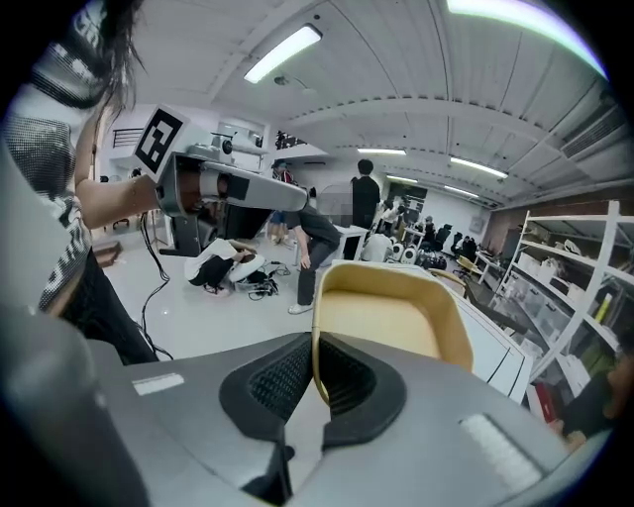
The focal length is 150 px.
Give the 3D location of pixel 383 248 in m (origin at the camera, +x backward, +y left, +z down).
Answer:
(-2.492, -1.173, -0.120)

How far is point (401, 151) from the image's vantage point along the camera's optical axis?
2793 millimetres

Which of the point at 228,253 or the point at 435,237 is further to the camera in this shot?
the point at 435,237

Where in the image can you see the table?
(495,347)

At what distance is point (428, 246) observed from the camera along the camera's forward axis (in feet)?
12.140

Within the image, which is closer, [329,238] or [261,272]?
[329,238]

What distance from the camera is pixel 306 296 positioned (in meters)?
1.437

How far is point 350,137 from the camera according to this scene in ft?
11.466

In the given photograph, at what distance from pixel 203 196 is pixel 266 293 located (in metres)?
1.632

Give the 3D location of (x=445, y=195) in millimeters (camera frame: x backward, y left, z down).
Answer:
(-4857, -5344, -2477)

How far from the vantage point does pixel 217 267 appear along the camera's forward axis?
123.9 cm

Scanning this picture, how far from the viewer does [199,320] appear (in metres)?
1.056

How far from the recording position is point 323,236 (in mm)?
1401

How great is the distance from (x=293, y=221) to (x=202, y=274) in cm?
98.8

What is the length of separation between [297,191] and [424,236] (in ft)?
15.836

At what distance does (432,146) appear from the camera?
8.371ft

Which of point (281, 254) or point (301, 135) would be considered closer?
point (281, 254)

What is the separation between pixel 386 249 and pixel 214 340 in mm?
2664
